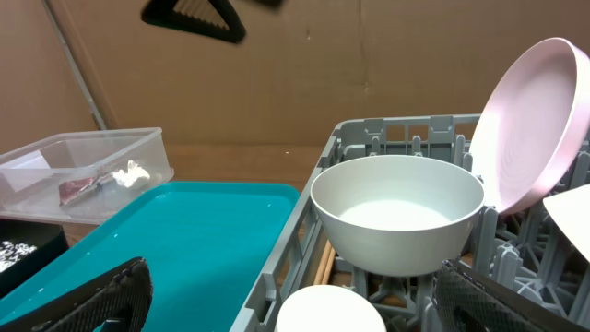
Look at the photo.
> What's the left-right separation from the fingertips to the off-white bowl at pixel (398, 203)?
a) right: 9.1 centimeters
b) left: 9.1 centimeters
a
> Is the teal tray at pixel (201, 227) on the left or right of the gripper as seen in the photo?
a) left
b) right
a
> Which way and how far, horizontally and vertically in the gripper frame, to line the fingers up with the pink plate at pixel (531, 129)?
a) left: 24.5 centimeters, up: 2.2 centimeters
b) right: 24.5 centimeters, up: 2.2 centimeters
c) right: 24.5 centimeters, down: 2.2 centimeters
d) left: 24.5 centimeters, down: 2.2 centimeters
c
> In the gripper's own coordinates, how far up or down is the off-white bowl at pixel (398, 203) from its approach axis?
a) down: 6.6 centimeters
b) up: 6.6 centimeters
a
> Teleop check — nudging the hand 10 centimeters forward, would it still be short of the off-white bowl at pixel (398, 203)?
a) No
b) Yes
b
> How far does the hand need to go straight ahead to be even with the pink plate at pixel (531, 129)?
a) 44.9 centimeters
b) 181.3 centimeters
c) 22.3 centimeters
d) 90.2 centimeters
c
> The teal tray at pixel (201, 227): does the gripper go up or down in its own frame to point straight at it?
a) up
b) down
b
